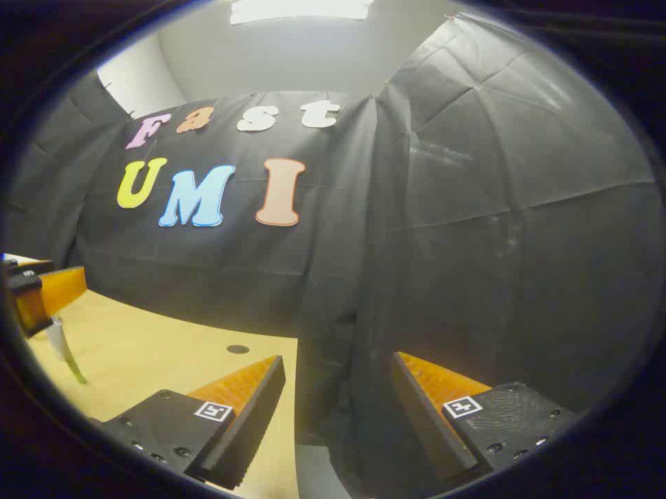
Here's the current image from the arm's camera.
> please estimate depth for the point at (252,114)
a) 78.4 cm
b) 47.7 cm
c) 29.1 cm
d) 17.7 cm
a
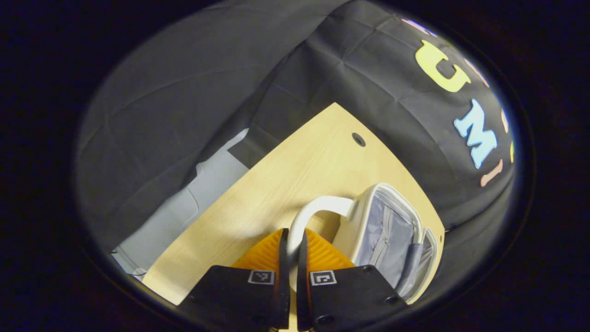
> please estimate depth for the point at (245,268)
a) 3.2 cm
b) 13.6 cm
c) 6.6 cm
c
